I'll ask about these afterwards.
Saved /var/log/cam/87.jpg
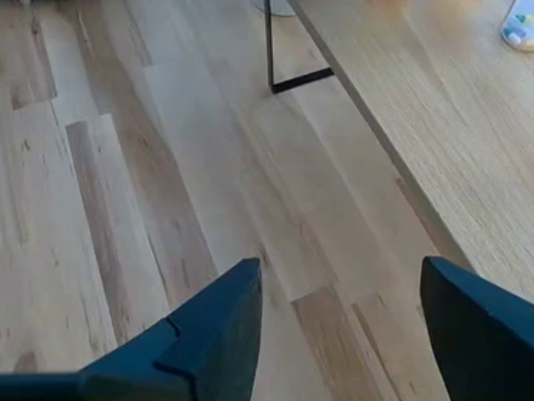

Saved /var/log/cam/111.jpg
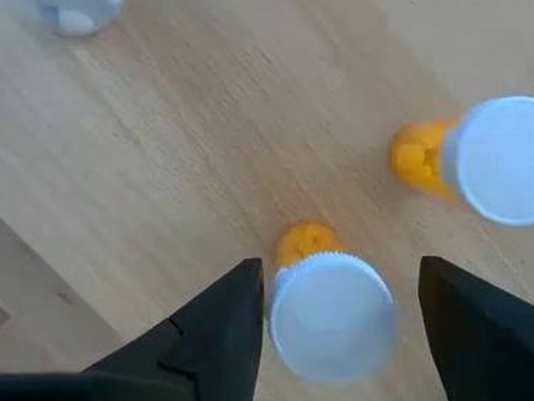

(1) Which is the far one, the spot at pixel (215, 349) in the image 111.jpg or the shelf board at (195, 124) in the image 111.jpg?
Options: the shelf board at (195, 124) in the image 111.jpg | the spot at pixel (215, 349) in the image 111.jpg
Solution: the shelf board at (195, 124) in the image 111.jpg
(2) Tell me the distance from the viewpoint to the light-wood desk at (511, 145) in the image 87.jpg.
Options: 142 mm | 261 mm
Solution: 261 mm
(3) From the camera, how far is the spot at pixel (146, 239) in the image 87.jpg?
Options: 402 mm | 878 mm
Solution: 402 mm
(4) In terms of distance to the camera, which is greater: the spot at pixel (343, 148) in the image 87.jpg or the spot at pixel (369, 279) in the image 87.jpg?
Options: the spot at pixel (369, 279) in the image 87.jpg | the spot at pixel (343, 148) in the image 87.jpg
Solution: the spot at pixel (343, 148) in the image 87.jpg
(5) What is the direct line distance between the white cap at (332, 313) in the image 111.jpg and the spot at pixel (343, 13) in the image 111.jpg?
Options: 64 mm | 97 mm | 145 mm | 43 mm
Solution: 97 mm
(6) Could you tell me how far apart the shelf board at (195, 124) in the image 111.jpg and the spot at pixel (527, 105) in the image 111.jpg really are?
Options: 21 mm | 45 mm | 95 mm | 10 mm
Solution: 95 mm
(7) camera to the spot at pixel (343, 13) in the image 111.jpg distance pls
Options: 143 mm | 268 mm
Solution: 143 mm
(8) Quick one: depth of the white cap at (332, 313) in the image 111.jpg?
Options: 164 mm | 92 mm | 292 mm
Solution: 92 mm
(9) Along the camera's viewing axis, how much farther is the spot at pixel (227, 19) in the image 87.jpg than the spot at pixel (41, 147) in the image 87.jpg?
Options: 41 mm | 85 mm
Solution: 85 mm
